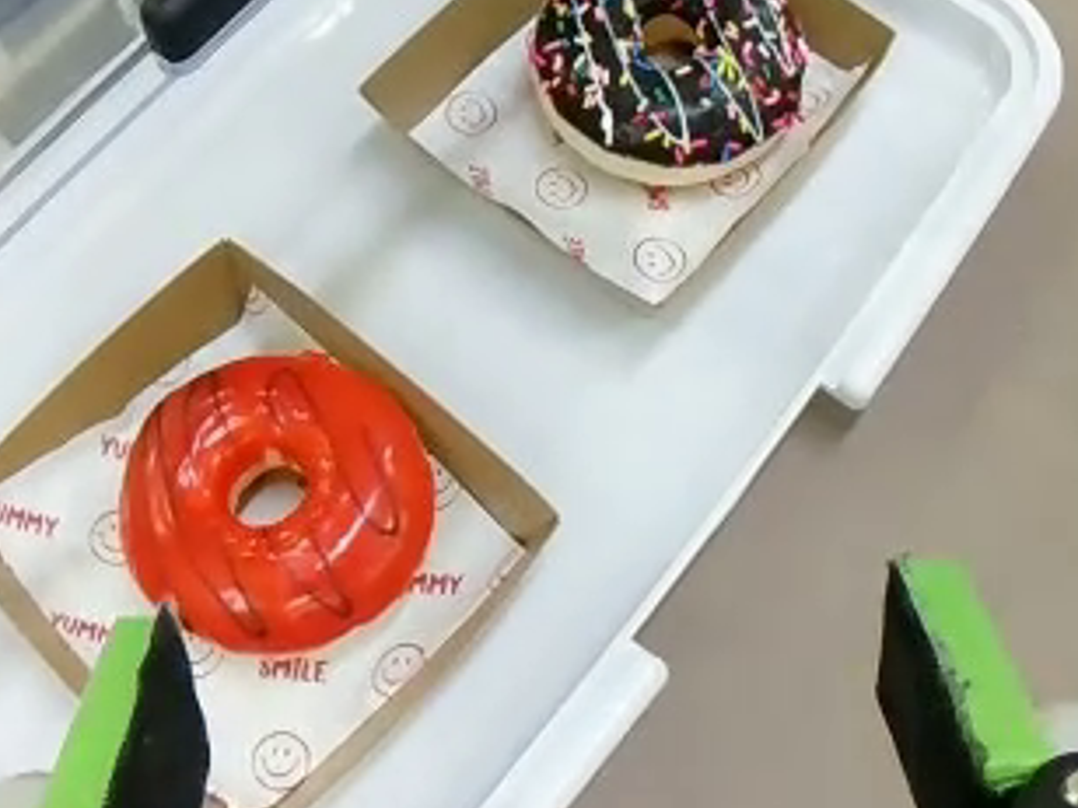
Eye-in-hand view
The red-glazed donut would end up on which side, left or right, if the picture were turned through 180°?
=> right
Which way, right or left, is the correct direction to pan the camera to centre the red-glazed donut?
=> left
